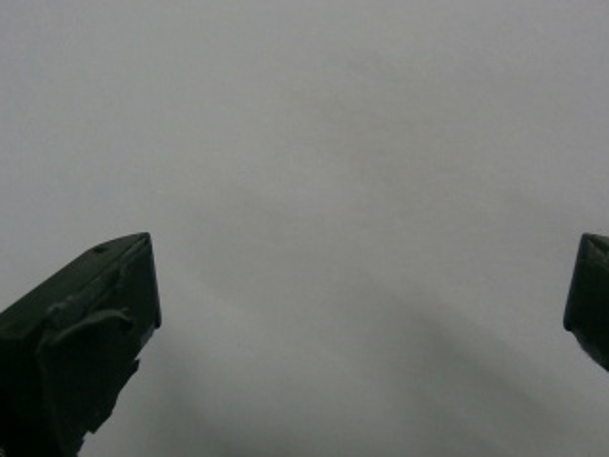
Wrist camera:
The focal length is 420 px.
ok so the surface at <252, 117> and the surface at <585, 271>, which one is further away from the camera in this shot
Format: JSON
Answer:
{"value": "surface at <252, 117>"}
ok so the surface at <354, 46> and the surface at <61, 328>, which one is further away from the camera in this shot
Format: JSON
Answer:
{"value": "surface at <354, 46>"}
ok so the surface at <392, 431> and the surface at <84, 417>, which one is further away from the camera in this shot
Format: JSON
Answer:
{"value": "surface at <392, 431>"}
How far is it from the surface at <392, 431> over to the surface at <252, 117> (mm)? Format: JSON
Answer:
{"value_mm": 129}
